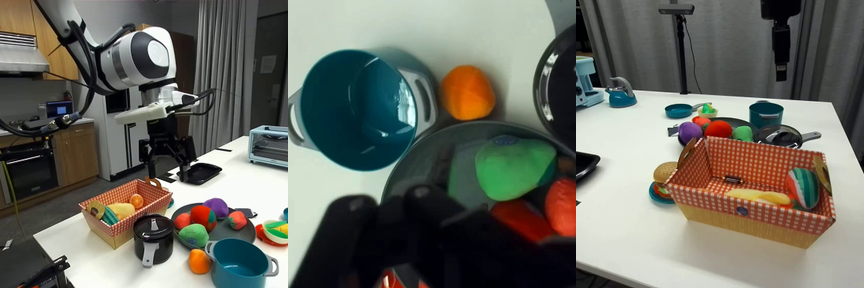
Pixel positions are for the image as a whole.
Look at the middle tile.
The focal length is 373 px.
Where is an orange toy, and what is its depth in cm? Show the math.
Pixel: (467, 93)
Endpoints: (467, 65), (467, 120)
Apparent size = 120 - 65 = 55 px
True size: about 5.4 cm
Depth = focal length * true size / apparent size = 373 * 5.4 / 55 = 36.6 cm
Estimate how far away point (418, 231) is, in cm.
11.0
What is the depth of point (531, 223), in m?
0.348
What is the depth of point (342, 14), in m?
0.406
